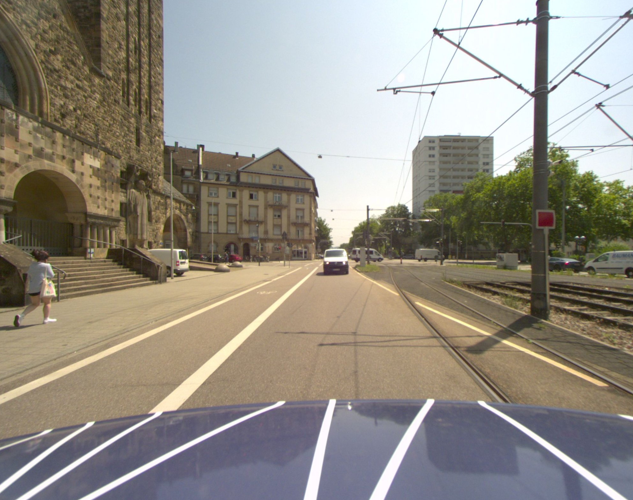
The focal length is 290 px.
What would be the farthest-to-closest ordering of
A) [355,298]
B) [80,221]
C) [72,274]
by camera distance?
[80,221], [72,274], [355,298]

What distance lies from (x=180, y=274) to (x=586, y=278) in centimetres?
2542

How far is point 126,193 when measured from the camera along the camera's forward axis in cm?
2216

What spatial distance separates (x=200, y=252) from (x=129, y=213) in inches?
1429

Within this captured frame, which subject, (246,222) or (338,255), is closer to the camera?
(338,255)

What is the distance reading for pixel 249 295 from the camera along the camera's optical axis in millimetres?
12147

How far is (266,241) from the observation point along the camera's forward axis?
61.9 meters

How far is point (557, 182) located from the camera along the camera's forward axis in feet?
145

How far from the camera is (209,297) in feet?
38.3

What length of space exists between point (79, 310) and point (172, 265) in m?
9.00

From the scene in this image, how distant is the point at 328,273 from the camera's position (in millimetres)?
23926

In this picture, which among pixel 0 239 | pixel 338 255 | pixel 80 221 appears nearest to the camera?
pixel 0 239

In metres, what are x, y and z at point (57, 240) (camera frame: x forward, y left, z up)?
(15.50, 13.09, 0.47)

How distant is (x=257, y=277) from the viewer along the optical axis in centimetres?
2079

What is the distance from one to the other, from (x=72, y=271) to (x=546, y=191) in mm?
58934

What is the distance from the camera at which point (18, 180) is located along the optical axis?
11.4m

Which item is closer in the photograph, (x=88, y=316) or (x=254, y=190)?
(x=88, y=316)

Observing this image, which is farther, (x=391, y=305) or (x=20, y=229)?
(x=20, y=229)

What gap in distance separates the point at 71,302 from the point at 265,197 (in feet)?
175

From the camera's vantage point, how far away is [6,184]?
10943mm

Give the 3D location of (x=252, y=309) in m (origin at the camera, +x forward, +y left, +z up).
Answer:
(9.04, 1.96, -1.83)

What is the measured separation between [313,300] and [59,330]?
21.7ft

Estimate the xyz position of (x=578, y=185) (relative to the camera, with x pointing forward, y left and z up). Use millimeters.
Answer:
(49704, -47249, 11613)
